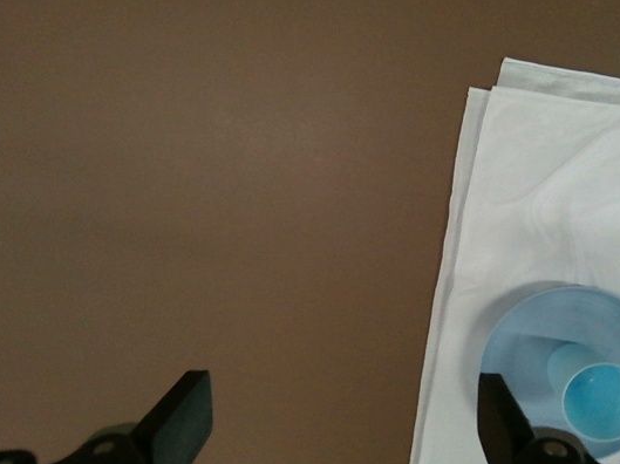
How far away from the viewer does the cup seen at (604, 397) sit? I need it in cm. Format: JSON

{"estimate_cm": 45.3}

Is it a move to the right to line the TCP up with the plate seen at (527, 333)? Format: JSON

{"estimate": true}

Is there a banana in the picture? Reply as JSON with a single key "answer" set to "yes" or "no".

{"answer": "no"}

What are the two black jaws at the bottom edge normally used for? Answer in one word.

Gripping

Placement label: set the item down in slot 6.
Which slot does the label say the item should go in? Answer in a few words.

Slot 6

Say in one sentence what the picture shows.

A light blue cup sits on a blue plate on a folded white cloth, at the right of a plain brown surface.

